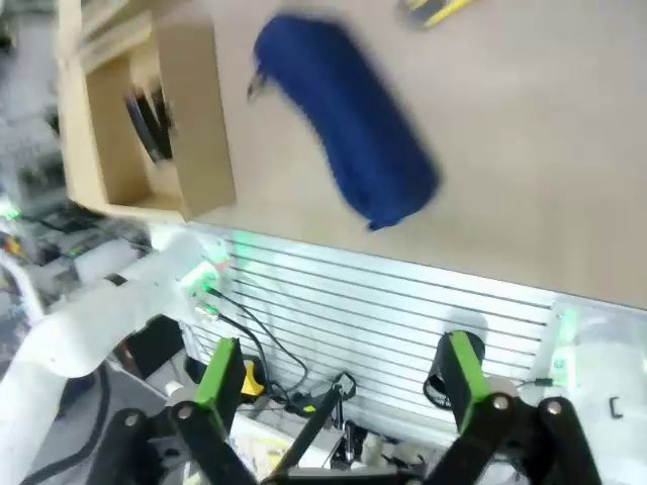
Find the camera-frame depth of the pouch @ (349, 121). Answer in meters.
It's about 0.256 meters away.
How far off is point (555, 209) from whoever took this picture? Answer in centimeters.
27.7 centimeters, roughly.
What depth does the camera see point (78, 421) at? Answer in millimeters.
I'd estimate 2480 millimeters.
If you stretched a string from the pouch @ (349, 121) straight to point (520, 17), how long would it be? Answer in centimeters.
Roughly 17.6 centimeters in a straight line.
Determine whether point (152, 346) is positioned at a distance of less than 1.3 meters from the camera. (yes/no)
no
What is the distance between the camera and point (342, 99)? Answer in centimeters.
Somewhere near 25.4 centimeters.
